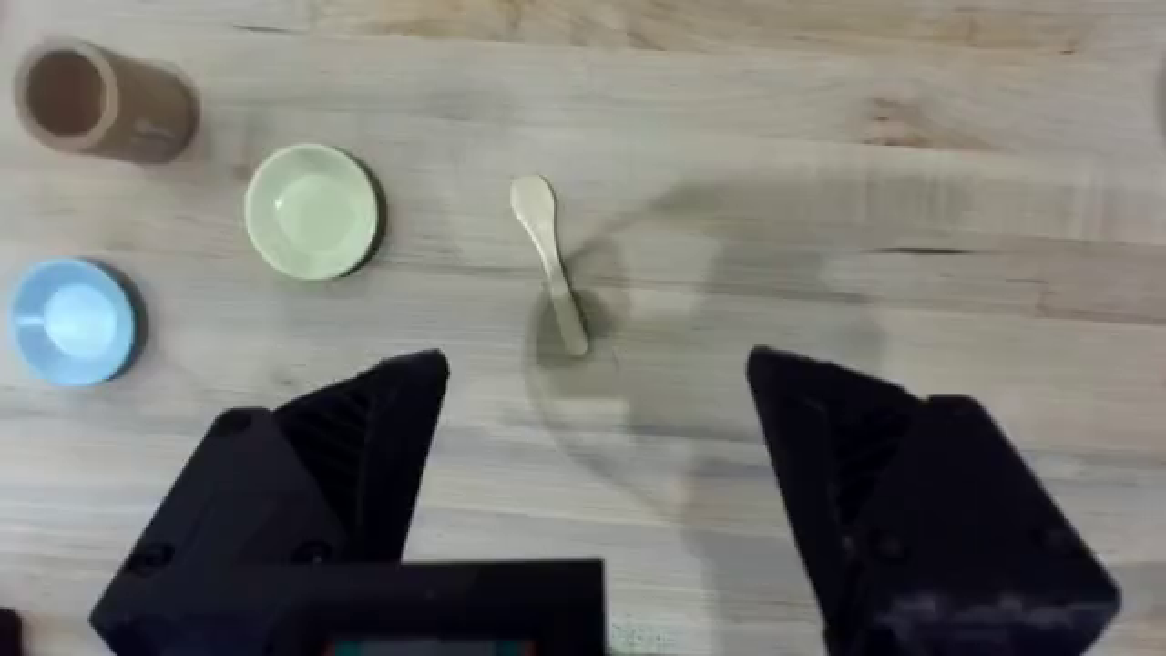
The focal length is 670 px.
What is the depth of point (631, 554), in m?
0.42
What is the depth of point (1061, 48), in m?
0.37
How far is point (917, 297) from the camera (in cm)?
38.9
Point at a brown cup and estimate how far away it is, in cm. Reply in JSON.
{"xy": [106, 106], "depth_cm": 34.4}
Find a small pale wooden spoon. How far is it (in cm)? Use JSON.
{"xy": [532, 197], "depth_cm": 39.1}
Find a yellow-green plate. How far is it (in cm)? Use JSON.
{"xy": [314, 219], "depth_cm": 39.8}
